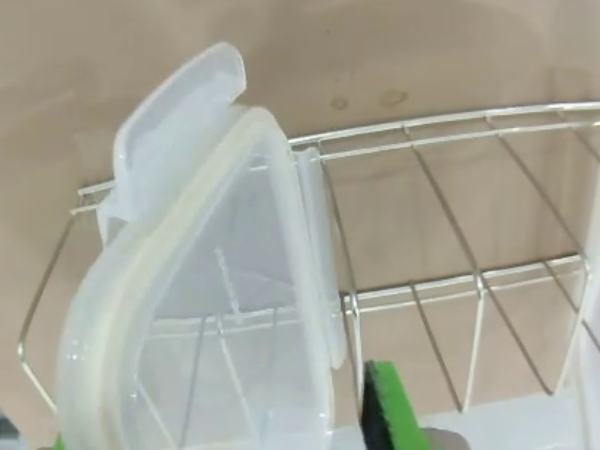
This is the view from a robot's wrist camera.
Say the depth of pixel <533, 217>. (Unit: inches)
Roughly 10.0 inches.
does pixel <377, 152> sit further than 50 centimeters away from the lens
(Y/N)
N.
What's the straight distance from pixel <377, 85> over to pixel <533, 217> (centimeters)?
Estimated: 10.8 centimeters.
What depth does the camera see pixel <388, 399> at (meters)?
Pixel <388, 399> sits about 0.121 meters away.
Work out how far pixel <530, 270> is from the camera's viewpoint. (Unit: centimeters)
26.8 centimeters from the camera.
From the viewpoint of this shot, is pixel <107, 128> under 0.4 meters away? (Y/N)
Y.
